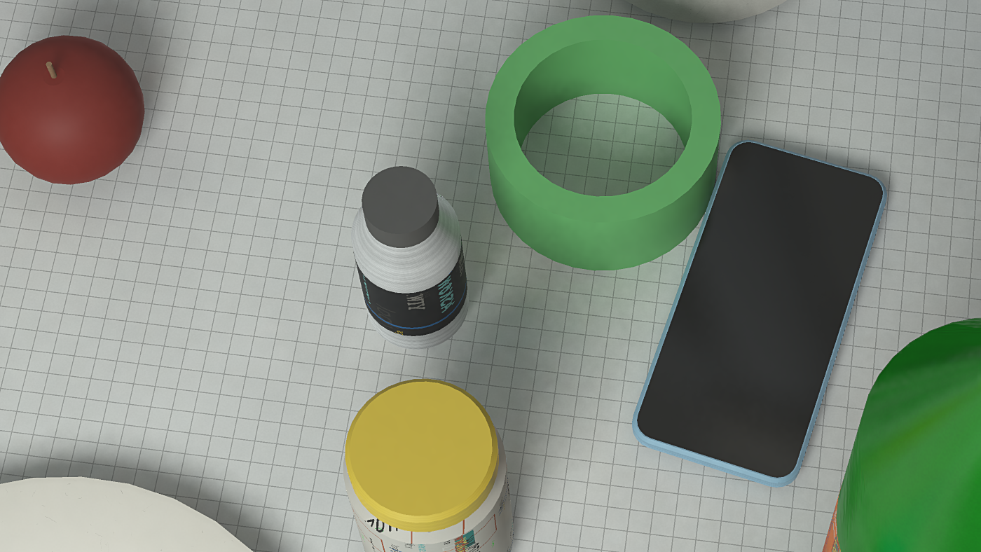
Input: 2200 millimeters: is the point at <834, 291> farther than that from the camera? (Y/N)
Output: N.
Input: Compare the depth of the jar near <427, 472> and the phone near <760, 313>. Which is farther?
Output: The phone.
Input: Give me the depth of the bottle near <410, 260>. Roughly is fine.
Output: 913 millimeters.
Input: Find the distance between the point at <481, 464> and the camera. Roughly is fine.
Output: 847 millimeters.
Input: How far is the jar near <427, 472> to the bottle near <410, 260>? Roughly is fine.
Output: 104 millimeters.
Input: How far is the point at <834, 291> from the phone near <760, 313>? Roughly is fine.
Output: 33 millimeters.
